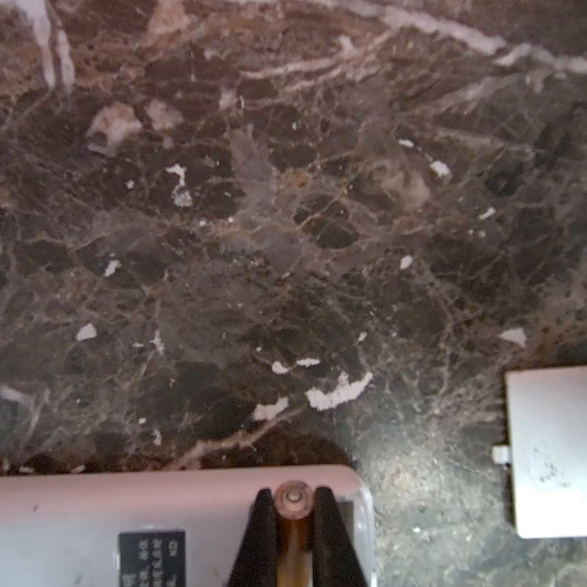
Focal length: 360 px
> Is the small oblong remote control located at column 41, row 547 hovering to the left of the claw?
a) No b) Yes
b
> Taking the small oblong remote control located at column 41, row 547 as the fixed target, in which direction, right or left, must the thin orange cylindrical battery located at column 294, row 552 travel within the frame?
a) right b) left
b
